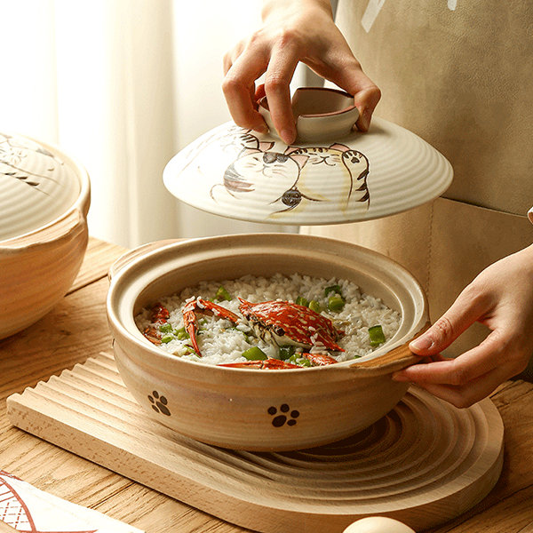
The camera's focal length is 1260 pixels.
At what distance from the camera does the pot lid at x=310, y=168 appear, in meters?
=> approximately 0.87 meters
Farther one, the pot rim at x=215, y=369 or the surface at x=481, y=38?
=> the surface at x=481, y=38
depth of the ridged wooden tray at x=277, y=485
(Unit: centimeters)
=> approximately 85 centimeters
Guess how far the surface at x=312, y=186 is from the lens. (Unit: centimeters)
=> approximately 86 centimeters
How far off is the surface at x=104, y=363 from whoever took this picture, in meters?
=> approximately 1.02 meters
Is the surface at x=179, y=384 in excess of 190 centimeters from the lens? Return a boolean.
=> false
